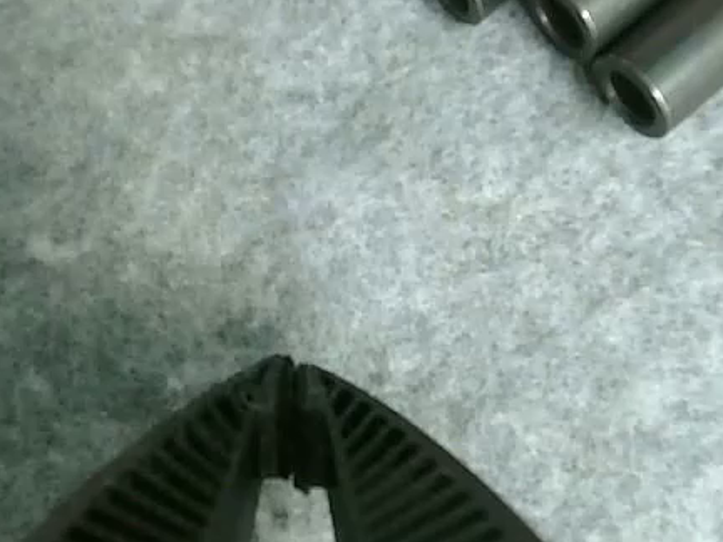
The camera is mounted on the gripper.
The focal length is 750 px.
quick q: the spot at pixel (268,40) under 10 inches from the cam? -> Yes
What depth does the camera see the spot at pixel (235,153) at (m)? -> 0.137
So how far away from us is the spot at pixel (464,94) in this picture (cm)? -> 13.8
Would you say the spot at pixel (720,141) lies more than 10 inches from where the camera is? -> No
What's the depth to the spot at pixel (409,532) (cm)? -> 9.0
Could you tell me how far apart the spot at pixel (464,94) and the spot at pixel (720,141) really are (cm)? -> 4.6
